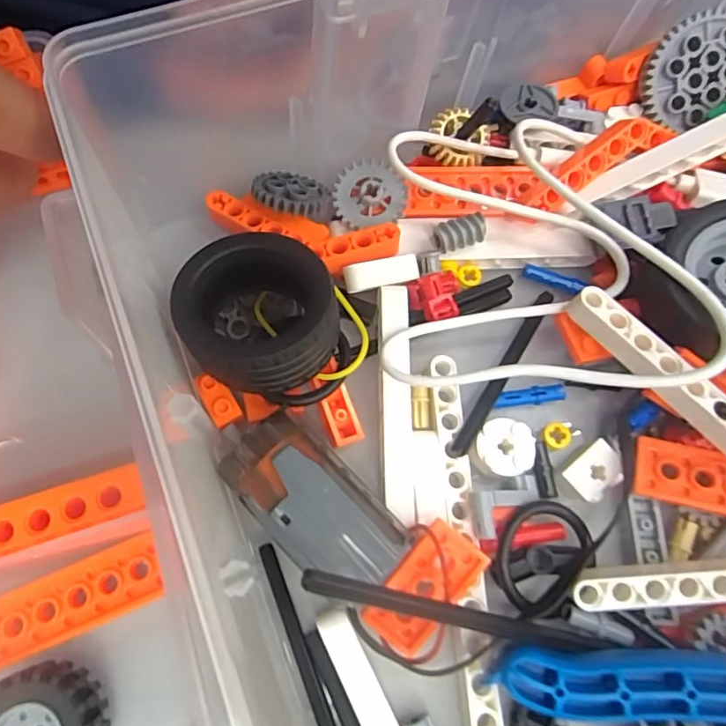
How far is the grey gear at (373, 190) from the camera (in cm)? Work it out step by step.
Endpoints: (331, 194), (407, 194)
Actual size ≈ 2.4 cm
Size in pixels = 407 − 331 = 76 px
Focal length ≈ 550 px
Depth = focal length × actual size / size in pixels = 550 × 2.4 / 76 = 17.4 cm
